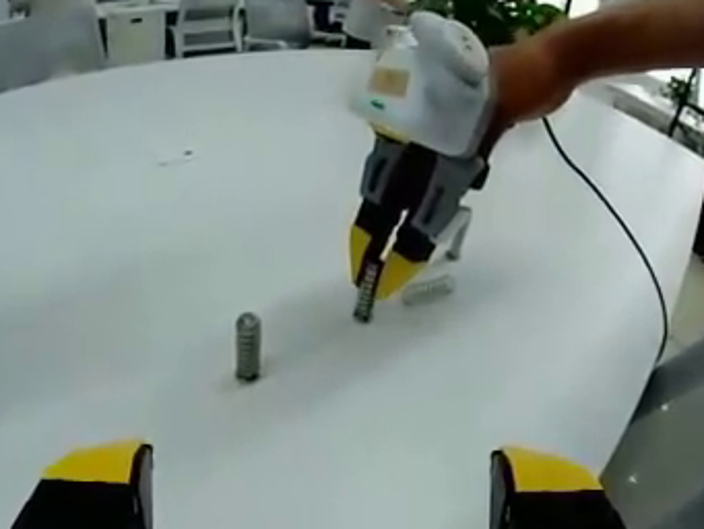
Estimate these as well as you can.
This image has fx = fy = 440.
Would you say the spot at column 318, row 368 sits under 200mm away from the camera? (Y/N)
N.

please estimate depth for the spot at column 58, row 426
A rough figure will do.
About 225mm.

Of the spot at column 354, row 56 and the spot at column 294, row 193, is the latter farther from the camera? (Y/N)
N.

